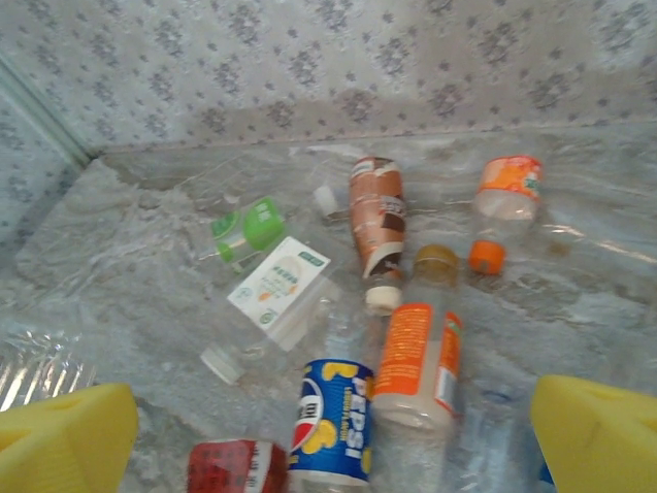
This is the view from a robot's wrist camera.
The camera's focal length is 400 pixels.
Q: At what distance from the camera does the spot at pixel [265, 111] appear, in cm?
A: 58.8 cm
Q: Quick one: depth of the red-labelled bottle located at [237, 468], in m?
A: 0.268 m
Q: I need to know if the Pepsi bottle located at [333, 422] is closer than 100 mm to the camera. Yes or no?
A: No
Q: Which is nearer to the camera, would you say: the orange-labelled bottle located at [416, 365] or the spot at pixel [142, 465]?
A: The orange-labelled bottle located at [416, 365]
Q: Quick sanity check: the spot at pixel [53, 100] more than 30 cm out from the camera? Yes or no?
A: Yes
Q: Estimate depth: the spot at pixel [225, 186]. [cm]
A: 57.0 cm
